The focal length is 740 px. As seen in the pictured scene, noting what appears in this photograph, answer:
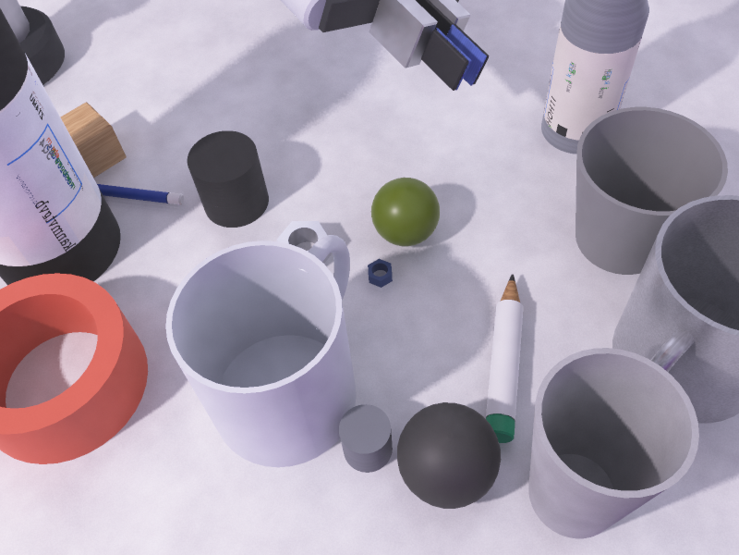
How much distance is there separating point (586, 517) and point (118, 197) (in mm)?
398

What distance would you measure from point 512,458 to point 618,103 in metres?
0.266

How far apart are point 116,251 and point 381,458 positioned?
0.820ft

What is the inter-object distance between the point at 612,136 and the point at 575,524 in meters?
0.249

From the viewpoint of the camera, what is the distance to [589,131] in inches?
18.26

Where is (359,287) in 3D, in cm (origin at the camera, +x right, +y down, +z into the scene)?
(-0.7, 0.7, 50.4)

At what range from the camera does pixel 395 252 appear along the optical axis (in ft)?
1.700

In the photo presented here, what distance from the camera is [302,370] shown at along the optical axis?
0.356 m

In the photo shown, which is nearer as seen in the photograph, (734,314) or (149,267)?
(734,314)

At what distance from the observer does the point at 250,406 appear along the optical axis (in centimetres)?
36.3

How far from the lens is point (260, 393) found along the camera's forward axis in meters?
0.352

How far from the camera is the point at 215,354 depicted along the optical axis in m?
0.448

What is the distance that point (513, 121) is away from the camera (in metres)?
0.582

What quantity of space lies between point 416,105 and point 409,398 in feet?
0.841

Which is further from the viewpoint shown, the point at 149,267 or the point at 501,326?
the point at 149,267

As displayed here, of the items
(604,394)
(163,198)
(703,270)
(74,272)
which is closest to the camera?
(604,394)

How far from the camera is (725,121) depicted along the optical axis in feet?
1.871

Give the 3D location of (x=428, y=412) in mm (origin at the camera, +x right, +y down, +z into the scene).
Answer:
(32, 73, 399)

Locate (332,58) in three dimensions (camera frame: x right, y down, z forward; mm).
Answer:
(-32, -188, 635)

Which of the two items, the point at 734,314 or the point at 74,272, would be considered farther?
the point at 74,272

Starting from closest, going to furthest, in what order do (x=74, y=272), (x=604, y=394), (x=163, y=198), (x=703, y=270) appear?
(x=604, y=394), (x=703, y=270), (x=74, y=272), (x=163, y=198)

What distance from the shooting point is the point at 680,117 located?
18.30 inches

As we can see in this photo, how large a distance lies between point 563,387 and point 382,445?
0.350 ft
